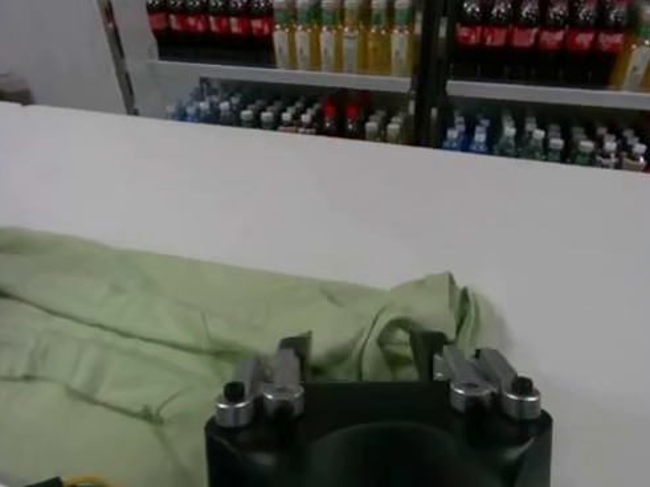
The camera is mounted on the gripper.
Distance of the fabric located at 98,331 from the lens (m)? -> The distance from the camera to the fabric located at 98,331 comes out to 0.355 meters.
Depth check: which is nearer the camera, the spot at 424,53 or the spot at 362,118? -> In this photo, of the spot at 424,53 and the spot at 362,118, the one closer to the camera is the spot at 424,53.
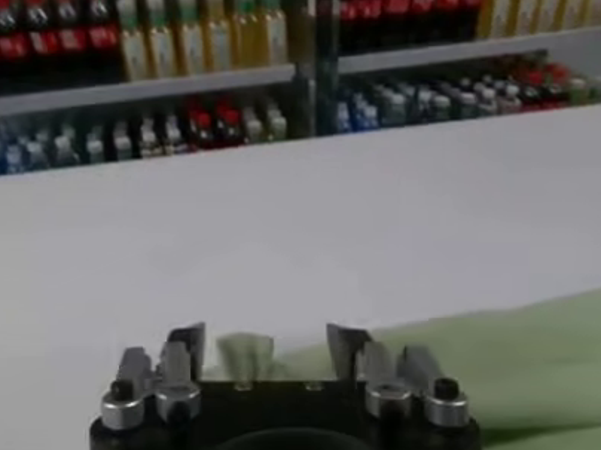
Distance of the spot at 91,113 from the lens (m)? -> The distance from the camera to the spot at 91,113 comes out to 1.390 meters.
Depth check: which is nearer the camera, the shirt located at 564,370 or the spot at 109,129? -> In this photo, of the shirt located at 564,370 and the spot at 109,129, the one closer to the camera is the shirt located at 564,370.
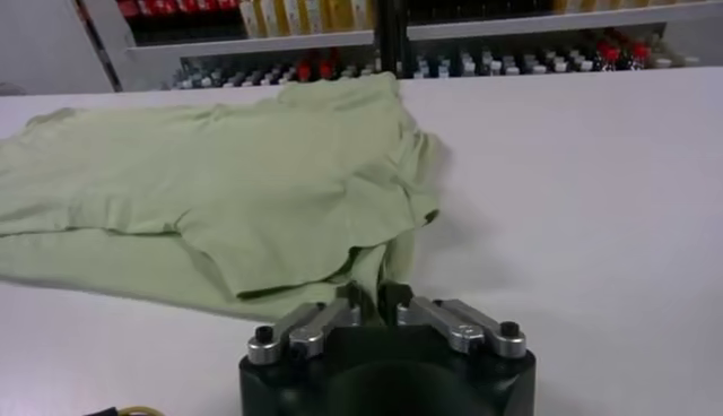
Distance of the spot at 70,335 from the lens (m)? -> The distance from the camera to the spot at 70,335 comes out to 0.247 meters.
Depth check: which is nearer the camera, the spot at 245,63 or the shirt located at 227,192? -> In this photo, of the spot at 245,63 and the shirt located at 227,192, the one closer to the camera is the shirt located at 227,192.
